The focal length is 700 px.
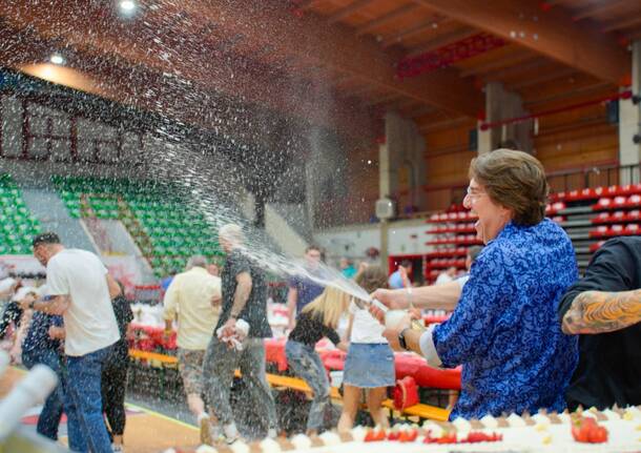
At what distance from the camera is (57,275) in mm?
4223

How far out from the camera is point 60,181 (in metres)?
18.0

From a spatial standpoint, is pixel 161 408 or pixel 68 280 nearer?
pixel 68 280

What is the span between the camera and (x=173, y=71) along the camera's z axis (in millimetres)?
16250

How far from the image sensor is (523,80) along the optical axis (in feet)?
53.6

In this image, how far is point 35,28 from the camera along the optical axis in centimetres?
1416

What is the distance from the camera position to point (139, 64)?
15.6 m

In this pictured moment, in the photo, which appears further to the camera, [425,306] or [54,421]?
[54,421]

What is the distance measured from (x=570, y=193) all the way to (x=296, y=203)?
27.6ft

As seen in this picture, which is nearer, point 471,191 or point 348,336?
point 471,191

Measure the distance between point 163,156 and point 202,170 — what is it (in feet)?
5.49

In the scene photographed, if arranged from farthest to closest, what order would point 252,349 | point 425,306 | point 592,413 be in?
1. point 252,349
2. point 425,306
3. point 592,413

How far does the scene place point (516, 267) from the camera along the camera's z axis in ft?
6.04

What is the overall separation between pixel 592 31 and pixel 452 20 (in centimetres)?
249

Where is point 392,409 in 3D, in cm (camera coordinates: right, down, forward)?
(57, 144, 552)

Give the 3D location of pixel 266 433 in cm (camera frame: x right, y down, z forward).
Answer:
(-43, 165, 561)

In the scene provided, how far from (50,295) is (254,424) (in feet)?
8.50

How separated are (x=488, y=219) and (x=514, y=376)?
17.4 inches

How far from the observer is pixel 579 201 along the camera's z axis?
45.7 ft

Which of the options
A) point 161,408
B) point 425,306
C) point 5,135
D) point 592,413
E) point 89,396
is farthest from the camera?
point 5,135

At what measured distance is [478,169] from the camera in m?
1.99

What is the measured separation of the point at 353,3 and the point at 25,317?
876 centimetres

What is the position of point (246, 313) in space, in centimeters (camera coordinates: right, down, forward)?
(-54, 64, 514)
